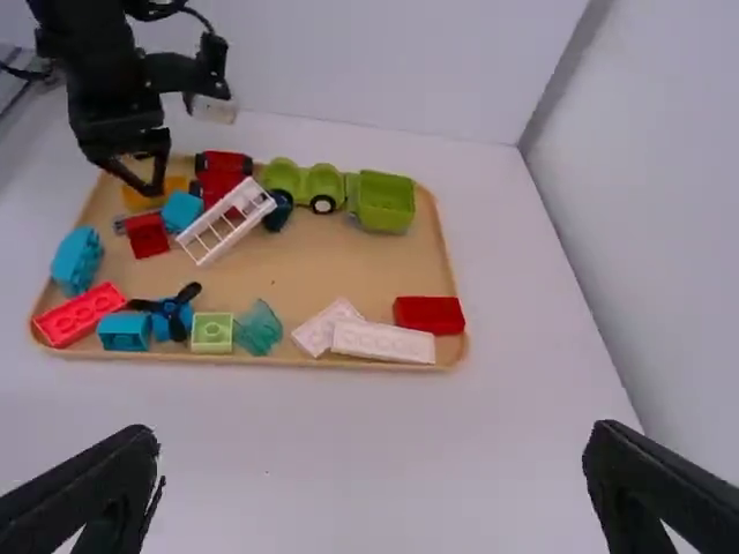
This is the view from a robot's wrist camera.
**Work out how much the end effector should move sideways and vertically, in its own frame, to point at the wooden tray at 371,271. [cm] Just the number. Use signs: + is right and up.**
[-0.2, -12.8]

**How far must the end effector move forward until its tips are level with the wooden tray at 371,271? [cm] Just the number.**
36.9

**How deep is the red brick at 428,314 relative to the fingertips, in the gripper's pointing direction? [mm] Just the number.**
309

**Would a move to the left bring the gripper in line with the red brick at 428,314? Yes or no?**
No.

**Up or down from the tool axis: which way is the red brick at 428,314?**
down

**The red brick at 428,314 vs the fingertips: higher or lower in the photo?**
Higher.

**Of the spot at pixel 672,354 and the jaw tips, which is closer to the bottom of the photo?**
The jaw tips.

